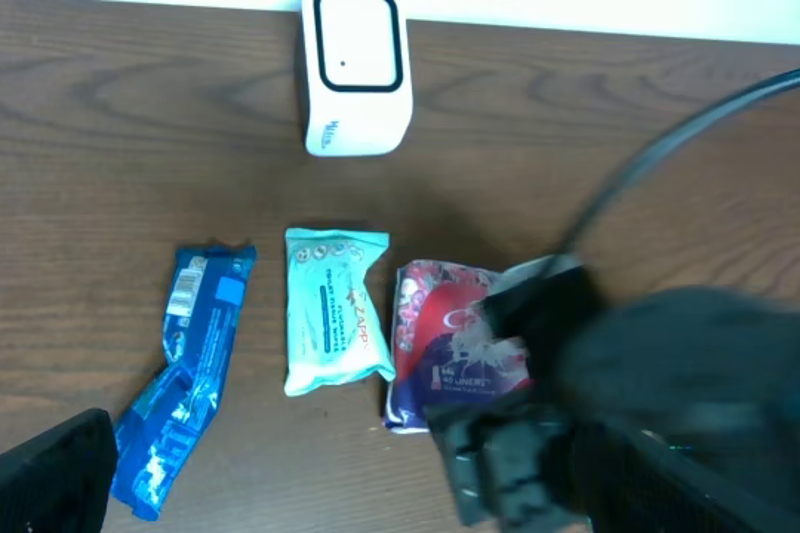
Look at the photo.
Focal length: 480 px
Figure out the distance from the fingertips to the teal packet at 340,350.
24.8 centimetres
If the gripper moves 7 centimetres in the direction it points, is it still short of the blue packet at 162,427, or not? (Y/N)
Y
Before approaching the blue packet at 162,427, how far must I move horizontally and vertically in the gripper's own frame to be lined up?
left: 11.4 centimetres and down: 15.4 centimetres
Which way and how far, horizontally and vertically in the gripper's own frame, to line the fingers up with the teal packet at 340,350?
left: 0.1 centimetres and down: 13.1 centimetres
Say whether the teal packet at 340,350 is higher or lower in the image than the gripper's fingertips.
higher
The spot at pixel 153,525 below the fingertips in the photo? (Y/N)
Y
